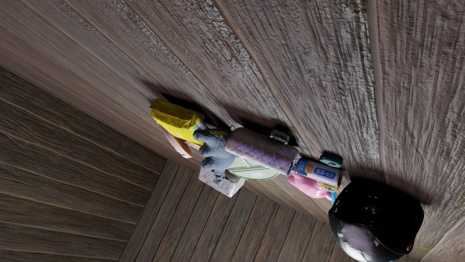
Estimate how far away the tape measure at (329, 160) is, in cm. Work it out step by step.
Edge pixels: (320, 156), (342, 163)
Actual size ≈ 6.3 cm
Size in the image = √((342 − 320)² + (163 − 156)²) = 23 px
Focal length ≈ 330 px
Depth = focal length × actual size / size in the image = 330 × 6.3 / 23 = 90.4 cm
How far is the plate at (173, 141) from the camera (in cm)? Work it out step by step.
Edge pixels: (158, 124), (187, 158)
Actual size ≈ 17.3 cm
Size in the image = √((187 − 158)² + (158 − 124)²) = 45 px
Depth = focal length × actual size / size in the image = 330 × 17.3 / 45 = 126.9 cm
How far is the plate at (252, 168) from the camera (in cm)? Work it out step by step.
Edge pixels: (234, 158), (278, 175)
Actual size ≈ 17.7 cm
Size in the image = √((278 − 234)² + (175 − 158)²) = 47 px
Depth = focal length × actual size / size in the image = 330 × 17.7 / 47 = 124.3 cm
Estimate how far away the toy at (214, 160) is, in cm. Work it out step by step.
Edge pixels: (208, 129), (220, 184)
Actual size ≈ 19.2 cm
Size in the image = √((220 − 208)² + (184 − 129)²) = 56 px
Depth = focal length × actual size / size in the image = 330 × 19.2 / 56 = 113.1 cm
